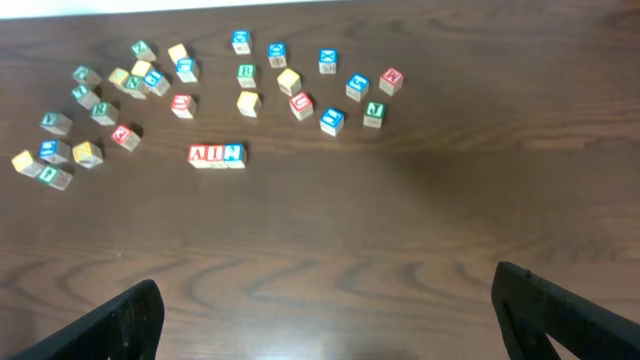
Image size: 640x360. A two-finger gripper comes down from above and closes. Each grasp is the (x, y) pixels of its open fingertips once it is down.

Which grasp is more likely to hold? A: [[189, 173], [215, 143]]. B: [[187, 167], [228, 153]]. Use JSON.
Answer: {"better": "A", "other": "finger_hits_object"}

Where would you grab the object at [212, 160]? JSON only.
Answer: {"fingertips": [[216, 177], [221, 144]]}

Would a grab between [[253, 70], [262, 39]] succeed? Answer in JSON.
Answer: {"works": false, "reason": "misses"}

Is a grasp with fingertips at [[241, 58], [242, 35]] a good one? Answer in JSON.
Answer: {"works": true}

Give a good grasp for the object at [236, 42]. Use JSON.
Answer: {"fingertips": [[231, 47], [256, 45]]}

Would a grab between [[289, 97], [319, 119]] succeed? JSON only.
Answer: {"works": true}

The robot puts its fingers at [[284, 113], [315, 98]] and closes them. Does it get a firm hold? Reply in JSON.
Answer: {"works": true}

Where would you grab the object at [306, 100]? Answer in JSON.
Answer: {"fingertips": [[289, 117], [314, 102]]}

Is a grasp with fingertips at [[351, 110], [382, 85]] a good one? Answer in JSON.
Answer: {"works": false, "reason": "slips"}

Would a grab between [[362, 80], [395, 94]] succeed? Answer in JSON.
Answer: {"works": false, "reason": "finger_hits_object"}

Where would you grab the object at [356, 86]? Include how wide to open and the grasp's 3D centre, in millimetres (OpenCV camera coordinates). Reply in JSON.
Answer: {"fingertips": [[345, 84], [370, 97]], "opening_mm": 53, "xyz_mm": [74, -157, 582]}

